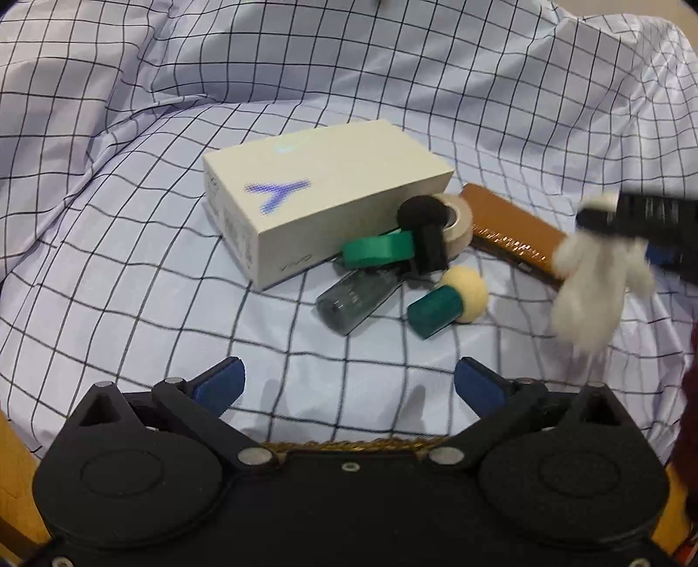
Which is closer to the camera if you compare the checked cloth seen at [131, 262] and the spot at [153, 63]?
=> Going with the checked cloth seen at [131, 262].
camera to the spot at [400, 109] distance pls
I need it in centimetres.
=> Its depth is about 38.7 cm.
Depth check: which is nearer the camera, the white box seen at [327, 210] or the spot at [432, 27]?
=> Pretty sure it's the white box seen at [327, 210].
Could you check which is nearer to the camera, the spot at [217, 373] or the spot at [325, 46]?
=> Should be the spot at [217, 373].
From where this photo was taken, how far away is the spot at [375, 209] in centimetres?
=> It's roughly 21.9 cm from the lens.
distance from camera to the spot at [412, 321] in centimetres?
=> That's 20.1 cm.
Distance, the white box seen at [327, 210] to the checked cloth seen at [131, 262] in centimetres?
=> Somewhere around 14.9 cm.
